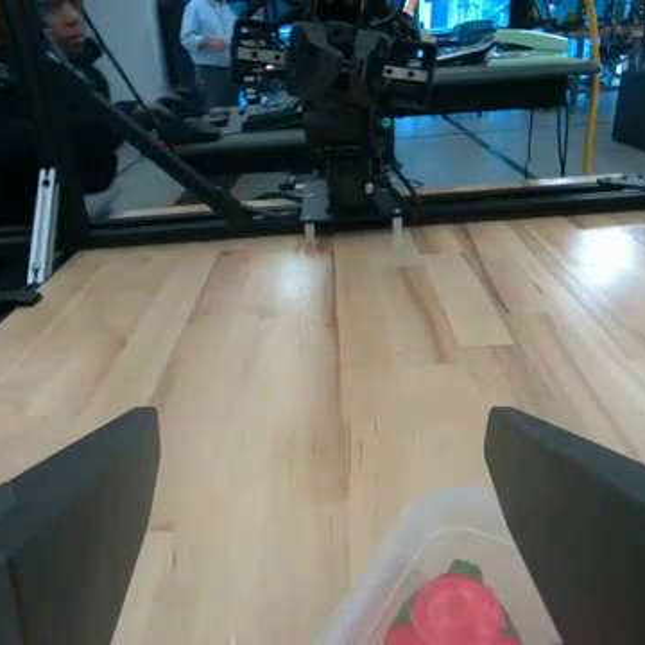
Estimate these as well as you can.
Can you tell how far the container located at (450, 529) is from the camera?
9.1 inches

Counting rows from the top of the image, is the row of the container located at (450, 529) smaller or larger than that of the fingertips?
larger

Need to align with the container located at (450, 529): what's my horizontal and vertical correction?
right: 2.3 inches, then down: 4.0 inches

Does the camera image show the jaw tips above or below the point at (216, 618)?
above

